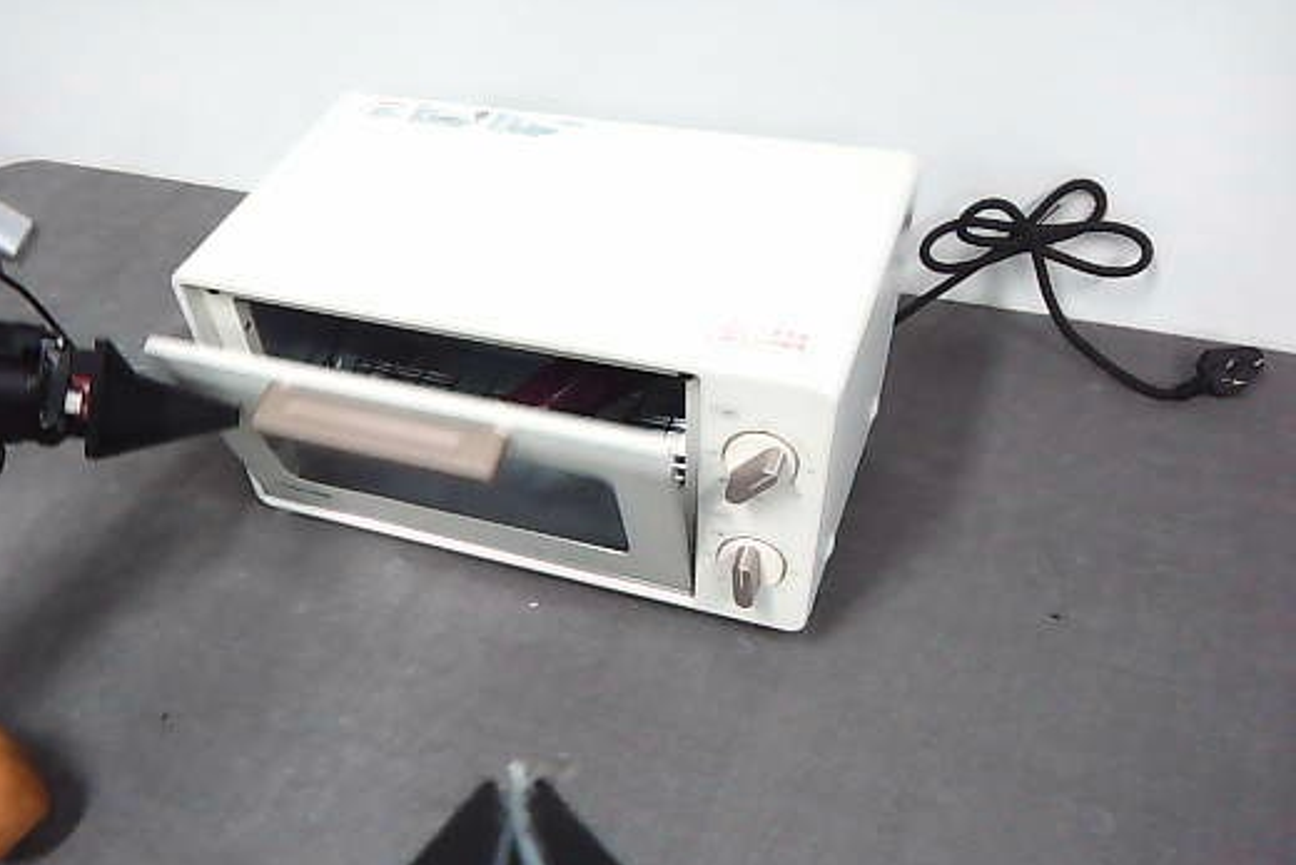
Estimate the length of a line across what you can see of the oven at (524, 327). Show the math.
Actual size ~ 26.6 cm
Edge pixels: (469, 552), (576, 119)
Size in the image = sqrt((576 - 469)**2 + (552 - 119)**2) = 446 px
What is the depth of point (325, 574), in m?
0.727
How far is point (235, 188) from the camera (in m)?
1.042
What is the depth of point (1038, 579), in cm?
67.6
